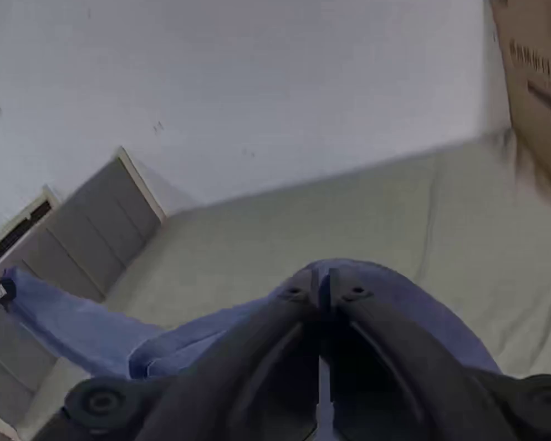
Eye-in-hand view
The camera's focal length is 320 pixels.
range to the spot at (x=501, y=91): 74.2 cm
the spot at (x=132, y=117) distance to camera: 120.0 cm
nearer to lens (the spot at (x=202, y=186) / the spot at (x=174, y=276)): the spot at (x=174, y=276)
